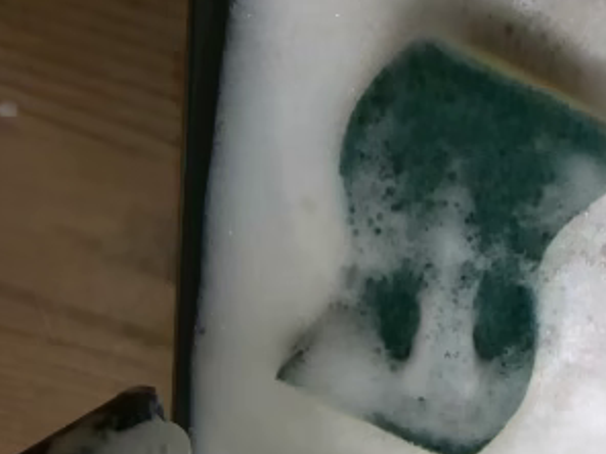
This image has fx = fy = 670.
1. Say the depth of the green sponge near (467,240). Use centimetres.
19.2 cm
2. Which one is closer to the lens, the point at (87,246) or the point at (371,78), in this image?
The point at (371,78)
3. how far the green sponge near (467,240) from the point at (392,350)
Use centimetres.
4.8 cm
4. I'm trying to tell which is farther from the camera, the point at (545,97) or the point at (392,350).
The point at (392,350)
